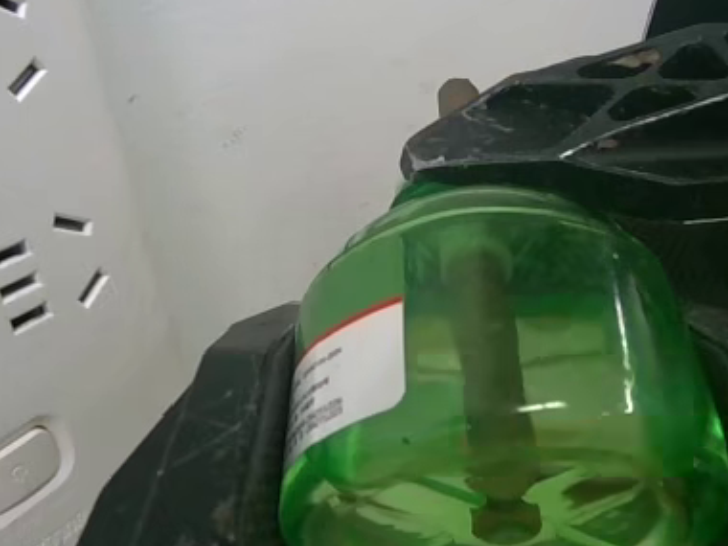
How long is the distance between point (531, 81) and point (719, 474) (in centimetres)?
4.6

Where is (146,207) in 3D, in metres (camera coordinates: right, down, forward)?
(-0.057, -0.017, 0.202)

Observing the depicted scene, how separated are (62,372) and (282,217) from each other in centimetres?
9.3

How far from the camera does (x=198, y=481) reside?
6.3 centimetres

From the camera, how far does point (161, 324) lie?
0.187 meters

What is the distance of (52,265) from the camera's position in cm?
16.0

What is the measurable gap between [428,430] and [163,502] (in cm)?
2.2

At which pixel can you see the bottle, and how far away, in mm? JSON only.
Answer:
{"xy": [493, 376], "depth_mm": 63}

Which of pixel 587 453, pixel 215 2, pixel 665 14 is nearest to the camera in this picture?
pixel 587 453

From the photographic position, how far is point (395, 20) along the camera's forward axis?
0.889 ft

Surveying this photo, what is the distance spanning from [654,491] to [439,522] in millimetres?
19

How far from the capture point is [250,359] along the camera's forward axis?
0.249ft

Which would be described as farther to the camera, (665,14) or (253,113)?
(253,113)

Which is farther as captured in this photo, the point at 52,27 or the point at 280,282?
the point at 280,282

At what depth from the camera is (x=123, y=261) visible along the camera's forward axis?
17.5 centimetres

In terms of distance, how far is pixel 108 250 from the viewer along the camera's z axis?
0.562ft

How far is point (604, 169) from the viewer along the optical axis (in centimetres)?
7.9

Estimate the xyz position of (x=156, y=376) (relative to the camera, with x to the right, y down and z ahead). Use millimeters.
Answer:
(-50, 25, 186)
